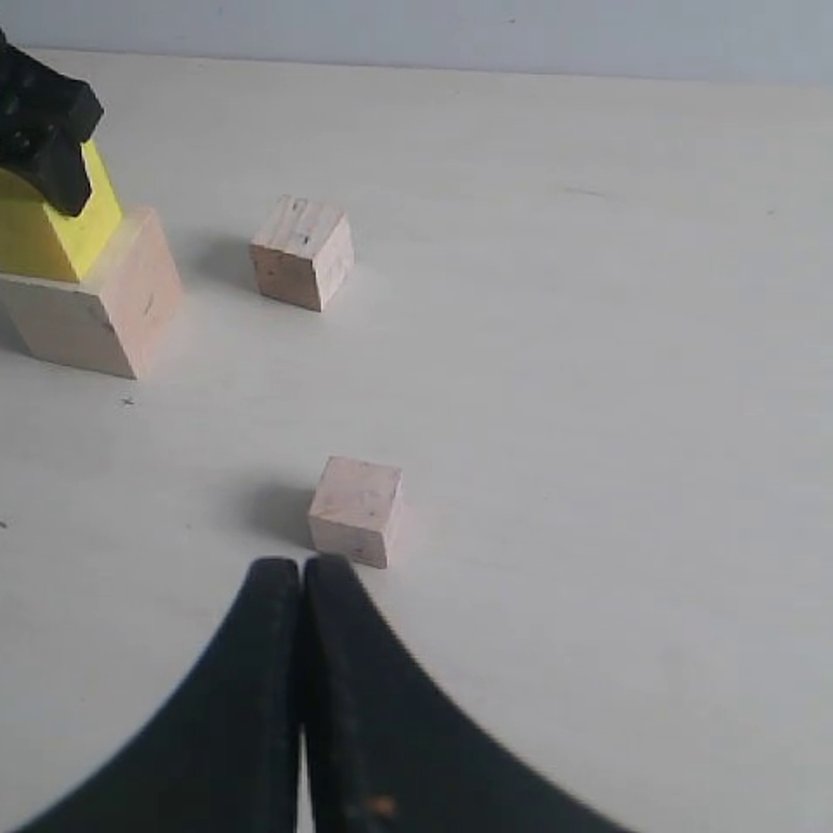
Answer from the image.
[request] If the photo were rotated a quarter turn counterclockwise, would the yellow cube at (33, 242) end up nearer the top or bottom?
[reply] Bottom.
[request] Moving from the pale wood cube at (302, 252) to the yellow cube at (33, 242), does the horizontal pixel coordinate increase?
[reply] No.
